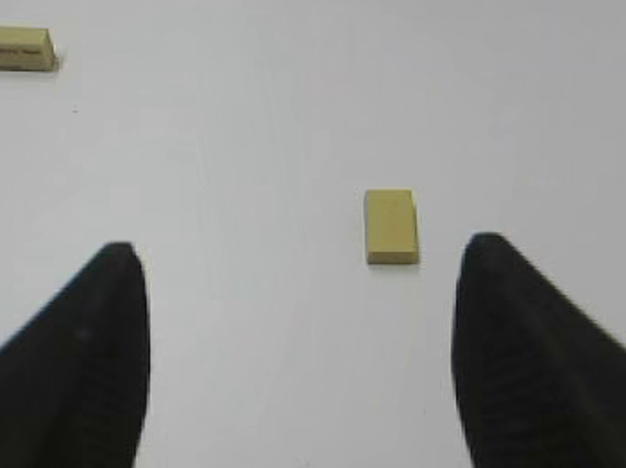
Give the depth of the surface at (389, 184) relative to the camera. (Unit: centimetres) Digits only.

40.1

For my depth test, please say which of the surface at (467, 343) and the surface at (88, 93) is the farther object.

surface at (88, 93)

How long would a straight line from the surface at (161, 99) to the surface at (467, 343) be, in centimetres? Digits only.

33.1

What depth would a depth sensor at the camera report for the surface at (310, 217), in centimetres? Digits only.

39.1

